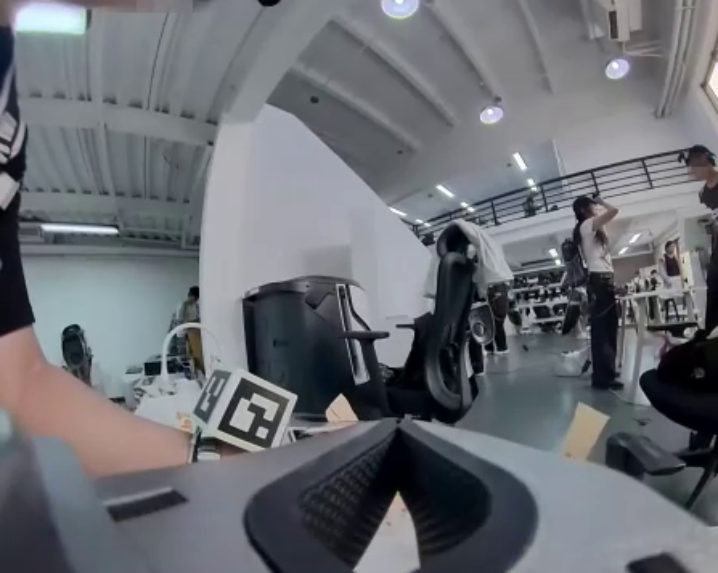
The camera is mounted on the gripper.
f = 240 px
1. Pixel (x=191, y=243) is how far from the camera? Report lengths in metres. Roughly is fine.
3.93 m.
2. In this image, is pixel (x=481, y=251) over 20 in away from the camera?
Yes.
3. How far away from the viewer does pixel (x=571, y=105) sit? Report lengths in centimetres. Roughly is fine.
345 cm.
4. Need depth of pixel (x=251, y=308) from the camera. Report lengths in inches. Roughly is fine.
60 in.
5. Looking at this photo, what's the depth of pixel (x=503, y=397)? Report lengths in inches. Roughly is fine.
68 in.
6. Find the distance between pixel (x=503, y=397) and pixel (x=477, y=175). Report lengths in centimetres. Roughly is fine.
651 cm.
